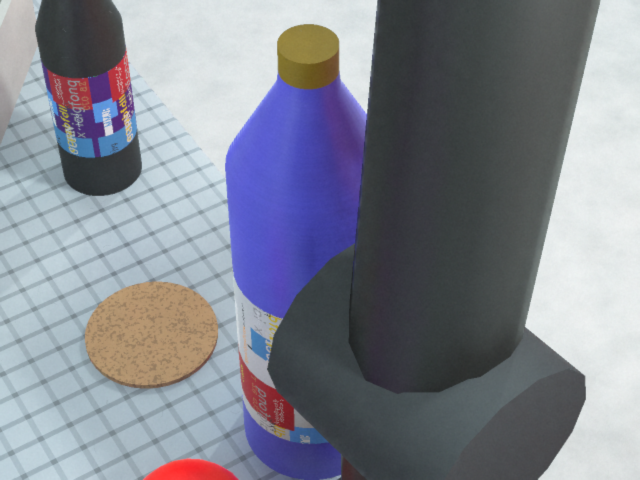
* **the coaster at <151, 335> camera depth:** 91.5 centimetres
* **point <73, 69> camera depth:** 92.1 centimetres
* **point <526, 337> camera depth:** 61.1 centimetres
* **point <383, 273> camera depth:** 55.3 centimetres
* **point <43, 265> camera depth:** 96.4 centimetres
